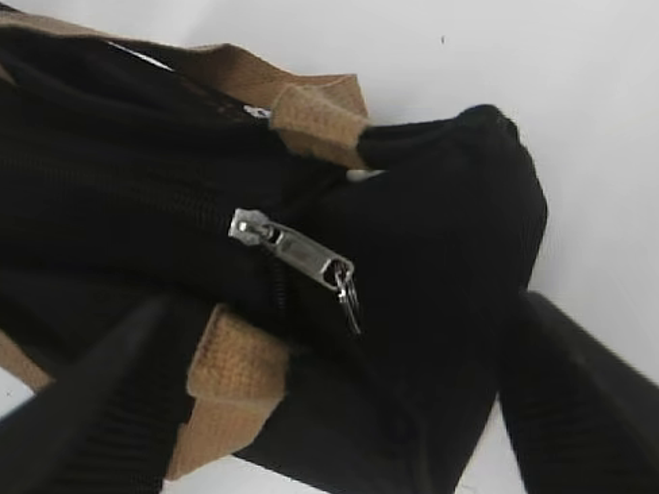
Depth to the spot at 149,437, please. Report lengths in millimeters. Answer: The depth is 105 millimeters.
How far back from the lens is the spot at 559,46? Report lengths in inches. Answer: I'd say 14.0 inches.
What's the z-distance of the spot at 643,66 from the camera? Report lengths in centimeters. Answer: 34.7 centimeters from the camera.
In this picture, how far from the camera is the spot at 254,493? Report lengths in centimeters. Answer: The spot at 254,493 sits about 34.9 centimeters away.
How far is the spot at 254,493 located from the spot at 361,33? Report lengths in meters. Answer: It comes to 0.256 meters.
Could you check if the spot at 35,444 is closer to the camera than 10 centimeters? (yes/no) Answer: Yes.
